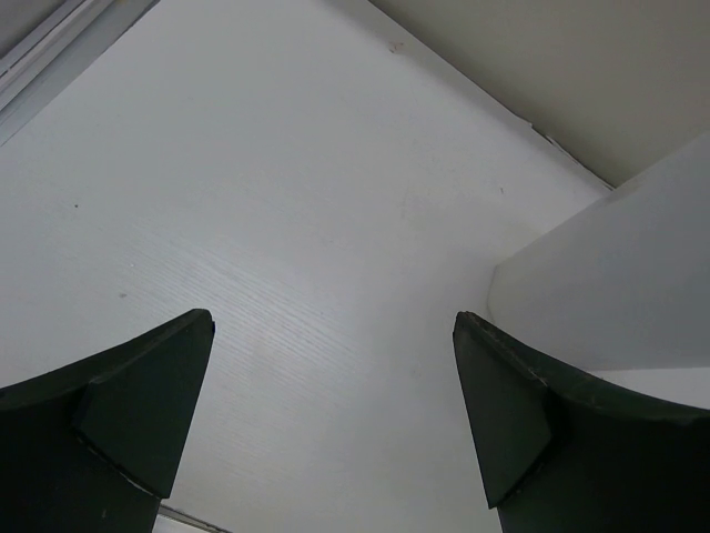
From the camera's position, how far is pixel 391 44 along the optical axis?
2.109 feet

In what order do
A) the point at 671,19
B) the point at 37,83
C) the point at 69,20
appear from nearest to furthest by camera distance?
the point at 37,83, the point at 69,20, the point at 671,19

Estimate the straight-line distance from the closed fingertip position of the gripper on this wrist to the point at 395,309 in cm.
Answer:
35.5

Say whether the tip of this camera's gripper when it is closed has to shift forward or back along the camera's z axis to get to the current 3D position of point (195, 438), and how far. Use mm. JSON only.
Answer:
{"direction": "forward", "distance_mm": 220}

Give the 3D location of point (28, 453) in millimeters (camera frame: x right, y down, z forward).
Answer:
(-48, 28, 65)

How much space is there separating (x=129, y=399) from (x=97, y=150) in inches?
15.61

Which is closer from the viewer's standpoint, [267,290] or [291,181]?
[267,290]

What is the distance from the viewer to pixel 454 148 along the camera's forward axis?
62.9cm

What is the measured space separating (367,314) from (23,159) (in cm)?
35.7

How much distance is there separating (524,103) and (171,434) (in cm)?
77.2

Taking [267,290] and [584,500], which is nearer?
[584,500]

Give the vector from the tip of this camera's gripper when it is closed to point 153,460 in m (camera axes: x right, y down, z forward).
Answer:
(-0.042, 0.030, -0.043)

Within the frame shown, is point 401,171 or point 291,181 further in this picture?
point 401,171

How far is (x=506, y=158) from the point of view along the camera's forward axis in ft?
2.217

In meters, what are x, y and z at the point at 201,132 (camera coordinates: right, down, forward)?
(-0.155, -0.148, 0.464)

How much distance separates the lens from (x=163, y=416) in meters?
0.112

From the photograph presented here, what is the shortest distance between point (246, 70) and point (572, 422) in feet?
1.766

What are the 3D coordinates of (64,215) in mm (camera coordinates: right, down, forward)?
(-249, -48, 382)

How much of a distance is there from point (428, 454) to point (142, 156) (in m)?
0.423

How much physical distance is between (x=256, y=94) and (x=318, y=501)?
1.443 feet

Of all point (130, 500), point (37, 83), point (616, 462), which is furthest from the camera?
point (37, 83)

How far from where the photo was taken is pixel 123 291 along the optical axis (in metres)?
0.383

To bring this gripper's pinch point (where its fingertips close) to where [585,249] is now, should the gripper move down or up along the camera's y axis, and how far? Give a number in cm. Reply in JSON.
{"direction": "up", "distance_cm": 3.7}

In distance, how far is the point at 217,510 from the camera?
1.176 ft

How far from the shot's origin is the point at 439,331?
515 mm

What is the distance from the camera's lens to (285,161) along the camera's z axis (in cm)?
49.8

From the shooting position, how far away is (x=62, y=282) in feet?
1.196
